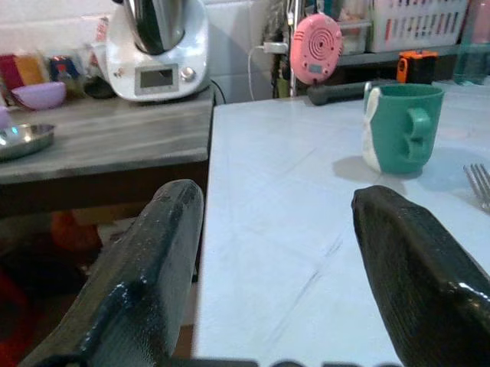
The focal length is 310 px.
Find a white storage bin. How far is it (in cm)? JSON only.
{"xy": [406, 24], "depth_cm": 76.0}
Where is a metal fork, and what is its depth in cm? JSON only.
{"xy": [477, 173], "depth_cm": 31.5}
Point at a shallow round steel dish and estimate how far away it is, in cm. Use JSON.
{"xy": [21, 144], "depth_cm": 54.7}
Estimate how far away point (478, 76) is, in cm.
74.6
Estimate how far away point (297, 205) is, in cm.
33.2
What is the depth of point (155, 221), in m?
0.072
